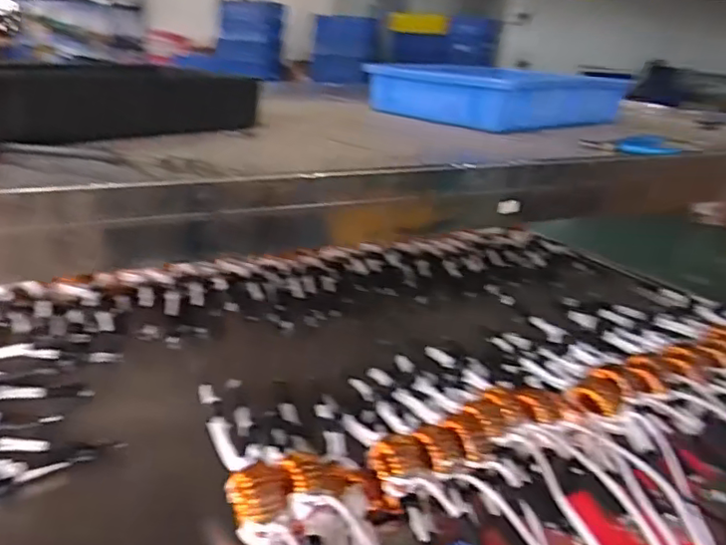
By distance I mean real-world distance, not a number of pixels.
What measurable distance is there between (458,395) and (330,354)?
0.882 ft

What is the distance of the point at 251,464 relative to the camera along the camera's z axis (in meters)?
0.647

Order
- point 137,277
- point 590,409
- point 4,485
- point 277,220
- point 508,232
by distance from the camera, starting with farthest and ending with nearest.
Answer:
point 508,232, point 137,277, point 590,409, point 4,485, point 277,220

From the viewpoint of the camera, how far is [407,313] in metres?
1.156

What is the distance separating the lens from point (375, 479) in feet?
2.231

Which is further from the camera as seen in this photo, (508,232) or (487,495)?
(508,232)

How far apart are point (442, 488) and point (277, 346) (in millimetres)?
467

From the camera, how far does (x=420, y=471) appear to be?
671mm

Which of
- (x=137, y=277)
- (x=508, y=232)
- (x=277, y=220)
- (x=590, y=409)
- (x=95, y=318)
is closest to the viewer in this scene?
(x=277, y=220)

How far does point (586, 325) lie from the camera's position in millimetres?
1042

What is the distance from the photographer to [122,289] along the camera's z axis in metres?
1.067

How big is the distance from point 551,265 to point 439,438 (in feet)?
2.750

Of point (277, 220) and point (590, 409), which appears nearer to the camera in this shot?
point (277, 220)

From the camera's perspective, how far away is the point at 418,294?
1.204 meters

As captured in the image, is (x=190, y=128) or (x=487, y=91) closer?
(x=190, y=128)

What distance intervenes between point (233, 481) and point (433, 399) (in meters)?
0.312

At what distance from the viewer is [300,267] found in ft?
3.892

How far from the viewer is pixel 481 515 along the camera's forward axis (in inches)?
26.33

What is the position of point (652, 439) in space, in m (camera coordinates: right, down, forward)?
(0.369, 0.213, 0.789)

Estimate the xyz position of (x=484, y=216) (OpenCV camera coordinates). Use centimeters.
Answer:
(11.3, -5.3, 56.1)

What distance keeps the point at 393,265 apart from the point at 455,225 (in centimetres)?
69.2

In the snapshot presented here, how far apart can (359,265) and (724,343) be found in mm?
637

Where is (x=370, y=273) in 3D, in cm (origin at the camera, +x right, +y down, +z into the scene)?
(1.5, 0.1, 118.6)
